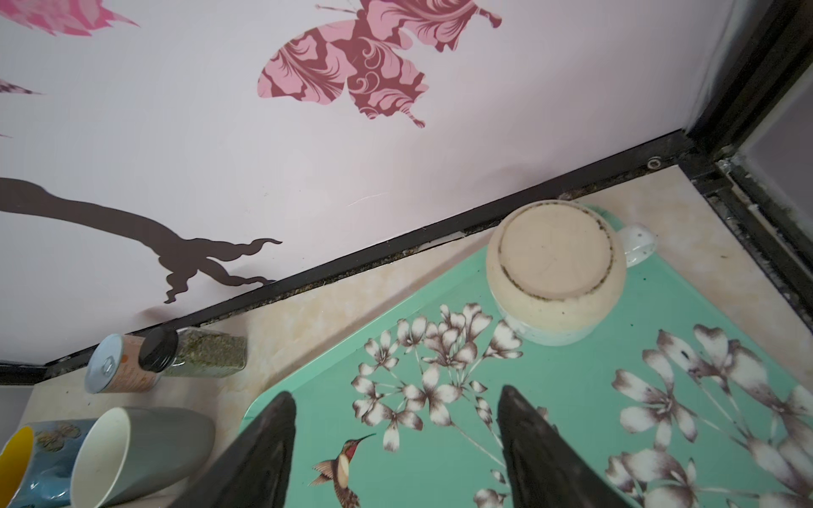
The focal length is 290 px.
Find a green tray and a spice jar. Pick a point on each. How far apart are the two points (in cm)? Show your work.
Green tray: at (690, 471), depth ~ 18.7 cm
Spice jar: at (190, 352), depth ~ 32.0 cm
Difference across the image ~ 42.4 cm
Depth difference = 32.0 - 18.7 = 13.3 cm
Total distance = sqrt(difference across the image**2 + depth difference**2) = sqrt(42.4**2 + 13.3**2) = 44.4 cm
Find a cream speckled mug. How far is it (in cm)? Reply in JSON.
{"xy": [560, 258], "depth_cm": 18.2}
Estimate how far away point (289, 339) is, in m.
0.364
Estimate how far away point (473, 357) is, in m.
0.266
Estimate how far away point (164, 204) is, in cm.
31.0
